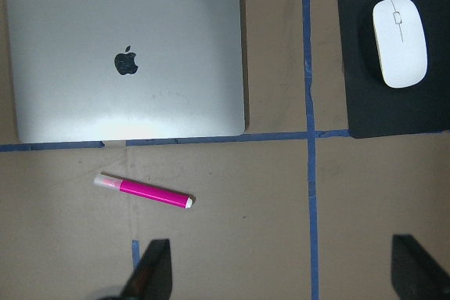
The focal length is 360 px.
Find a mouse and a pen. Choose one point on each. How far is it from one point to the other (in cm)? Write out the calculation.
Mouse: at (402, 51), depth ≈ 45.0 cm
Pen: at (129, 187), depth ≈ 49.1 cm
Difference in the image plane ≈ 39.3 cm
Depth difference = 49.1 − 45.0 = 4.1 cm
Total distance = √(difference in the image plane² + depth difference²) = √(39.3² + 4.1²) = 39.5 cm
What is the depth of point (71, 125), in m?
0.49
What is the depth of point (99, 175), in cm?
49.7
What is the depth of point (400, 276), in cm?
13.7
